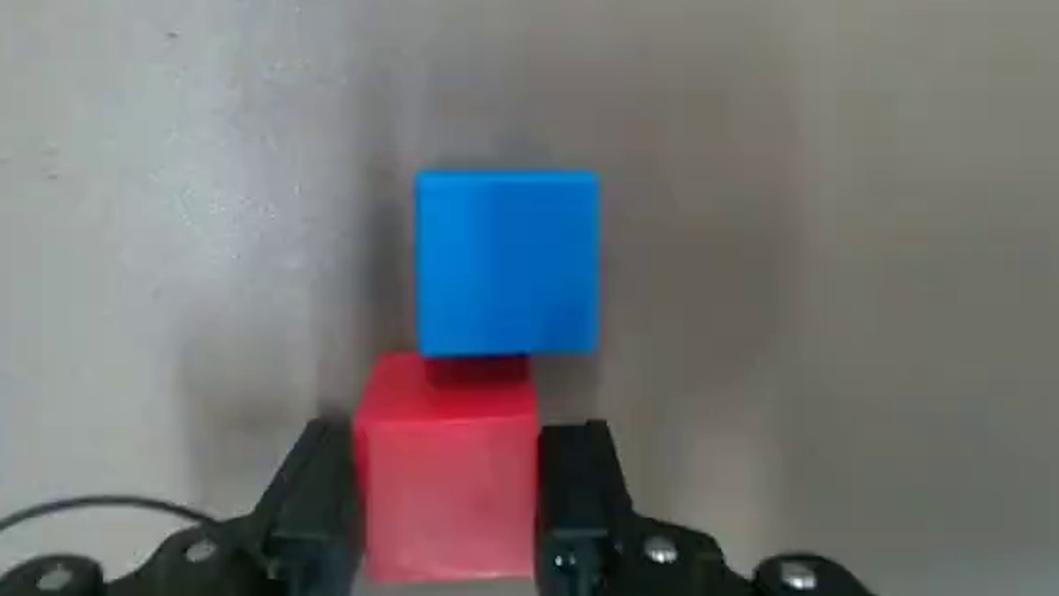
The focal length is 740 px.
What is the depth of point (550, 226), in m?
0.139
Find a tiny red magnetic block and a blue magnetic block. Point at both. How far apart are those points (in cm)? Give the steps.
Tiny red magnetic block: at (445, 489), depth ≈ 13.2 cm
Blue magnetic block: at (504, 260), depth ≈ 13.9 cm
Gap across the image ≈ 4.2 cm
Depth gap = 13.9 - 13.2 = 0.7 cm
Total distance = √(gap across the image² + depth gap²) = √(4.2² + 0.7²) = 4.3 cm
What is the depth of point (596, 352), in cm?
17.9
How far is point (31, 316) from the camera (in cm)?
16.4
